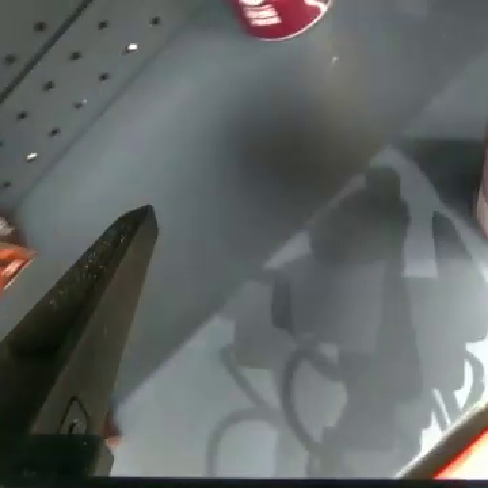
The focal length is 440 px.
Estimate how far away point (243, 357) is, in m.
0.233
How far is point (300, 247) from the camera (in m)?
0.236
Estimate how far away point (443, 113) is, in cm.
22.9
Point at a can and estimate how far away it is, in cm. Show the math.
Location: (263, 25)
Edge pixels: (240, 20), (319, 20)
Apparent size = 319 − 240 = 79 px
Actual size ≈ 4.4 cm
Depth = focal length × actual size ÷ apparent size = 440 × 4.4 ÷ 79 = 24.5 cm
